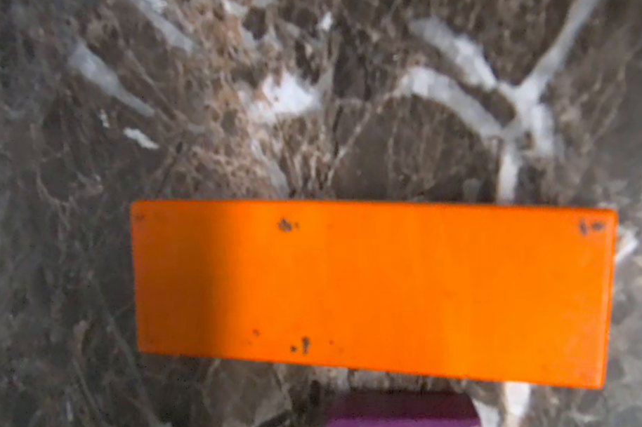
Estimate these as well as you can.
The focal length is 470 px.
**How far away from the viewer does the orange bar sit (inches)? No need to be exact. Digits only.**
3

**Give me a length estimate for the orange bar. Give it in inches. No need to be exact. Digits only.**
3

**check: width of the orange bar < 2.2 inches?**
Yes

